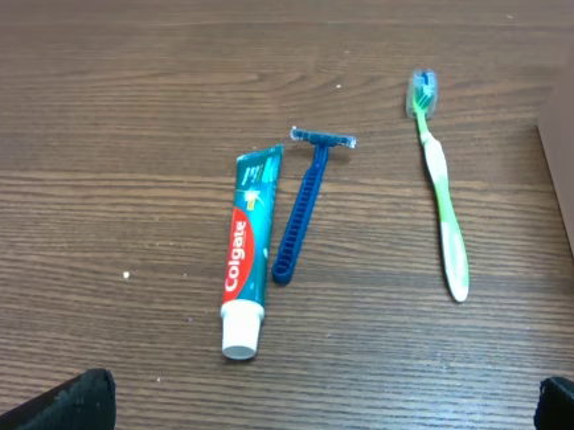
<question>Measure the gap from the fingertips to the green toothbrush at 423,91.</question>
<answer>About 262 millimeters.</answer>
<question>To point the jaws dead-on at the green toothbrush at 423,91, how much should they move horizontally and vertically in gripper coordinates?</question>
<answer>Right 67 millimeters, then up 32 millimeters.</answer>
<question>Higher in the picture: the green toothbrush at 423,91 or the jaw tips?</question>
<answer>The green toothbrush at 423,91.</answer>
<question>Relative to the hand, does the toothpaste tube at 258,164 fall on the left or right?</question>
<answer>Left.</answer>
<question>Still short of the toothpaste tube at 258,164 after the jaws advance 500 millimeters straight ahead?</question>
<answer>No.</answer>
